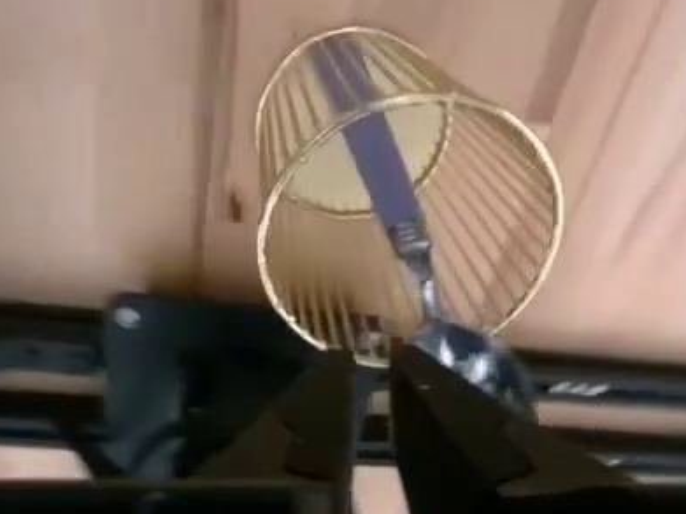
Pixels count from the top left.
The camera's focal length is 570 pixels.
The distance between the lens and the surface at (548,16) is 8.7 in.
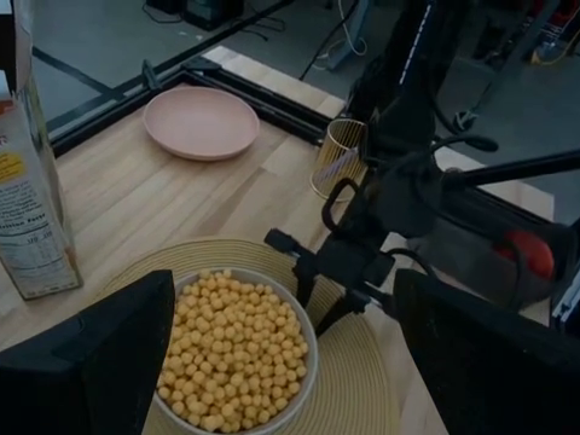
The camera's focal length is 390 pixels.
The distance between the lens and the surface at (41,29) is 93.2 in.
